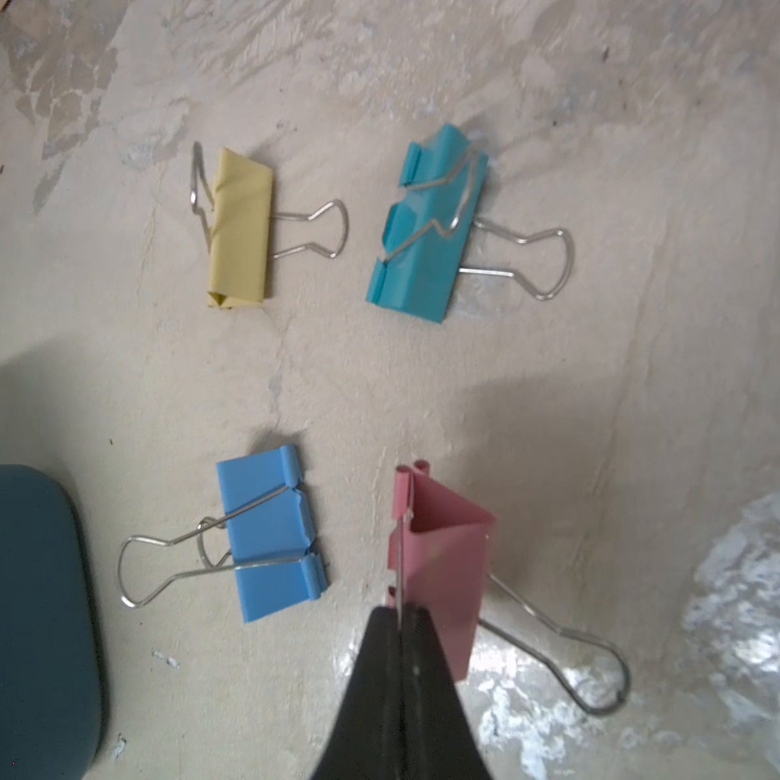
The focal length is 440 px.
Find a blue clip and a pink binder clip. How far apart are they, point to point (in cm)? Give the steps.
Blue clip: pixel (430, 220), depth ≈ 12.9 cm
Pink binder clip: pixel (439, 591), depth ≈ 9.9 cm
Offset in the image plane ≈ 8.9 cm
Depth offset = 12.9 − 9.9 = 3.0 cm
Straight-line distance = √(offset in the image plane² + depth offset²) = √(8.9² + 3.0²) = 9.4 cm
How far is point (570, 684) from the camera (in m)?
0.125
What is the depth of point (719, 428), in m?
0.114
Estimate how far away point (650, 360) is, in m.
0.121
